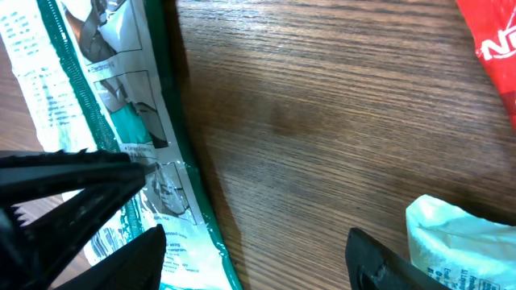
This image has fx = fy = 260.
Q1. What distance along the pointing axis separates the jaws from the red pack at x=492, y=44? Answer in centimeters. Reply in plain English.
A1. The axial distance from the jaws to the red pack at x=492, y=44 is 0.9 cm.

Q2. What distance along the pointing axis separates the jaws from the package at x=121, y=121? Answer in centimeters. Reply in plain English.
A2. The axial distance from the jaws to the package at x=121, y=121 is 6.6 cm.

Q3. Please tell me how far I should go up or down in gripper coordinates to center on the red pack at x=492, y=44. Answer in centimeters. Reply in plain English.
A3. The TCP, moving up or down in the gripper's frame to center on the red pack at x=492, y=44, needs to go 6.6 cm up.

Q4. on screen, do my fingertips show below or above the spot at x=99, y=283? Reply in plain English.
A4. In the image, the fingertips are above the spot at x=99, y=283.

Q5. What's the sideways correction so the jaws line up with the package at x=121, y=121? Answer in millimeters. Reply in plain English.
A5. The TCP must translate sideways to align with the package at x=121, y=121, by 76 mm to the left.

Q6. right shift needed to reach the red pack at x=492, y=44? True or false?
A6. True.

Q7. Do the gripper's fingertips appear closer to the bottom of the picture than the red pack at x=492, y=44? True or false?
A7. True.

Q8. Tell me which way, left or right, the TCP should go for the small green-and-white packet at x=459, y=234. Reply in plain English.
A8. Aligning the TCP with the small green-and-white packet at x=459, y=234 requires a shift to the right.

